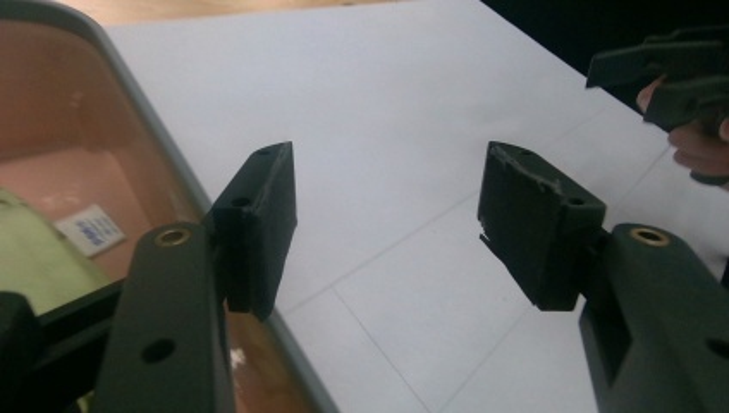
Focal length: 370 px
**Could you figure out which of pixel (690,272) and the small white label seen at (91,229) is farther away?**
the small white label seen at (91,229)

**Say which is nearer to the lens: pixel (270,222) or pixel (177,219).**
pixel (270,222)

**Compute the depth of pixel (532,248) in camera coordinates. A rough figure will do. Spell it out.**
nine centimetres

